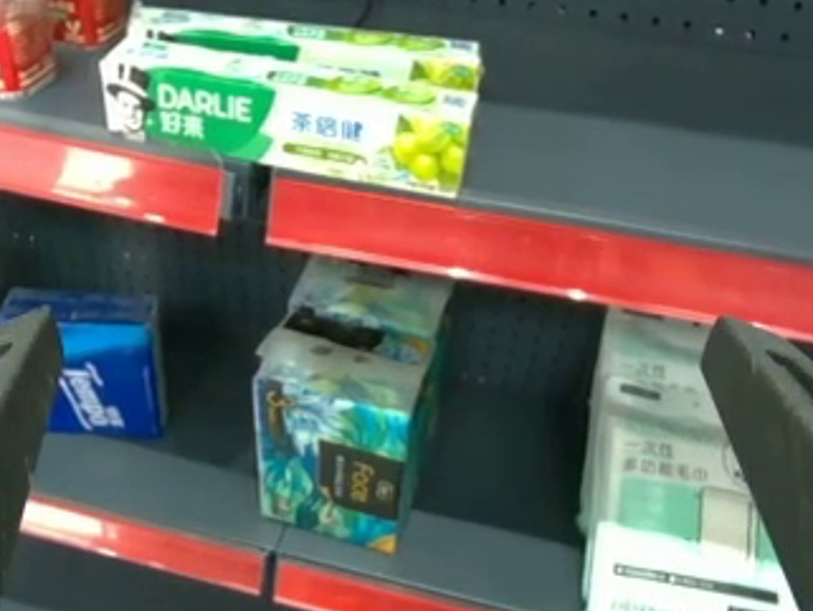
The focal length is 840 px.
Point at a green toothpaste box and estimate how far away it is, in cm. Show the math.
Pixel: (279, 112)
Opposite edges: (101, 84), (466, 145)
Size in pixels = sqrt((466 - 101)**2 + (145 - 84)**2) = 370 px
Actual size ~ 21.8 cm
Depth = focal length * actual size / size in pixels = 840 * 21.8 / 370 = 49.5 cm
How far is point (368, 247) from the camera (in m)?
0.502
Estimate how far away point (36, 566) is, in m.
1.185
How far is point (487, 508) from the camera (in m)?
0.828
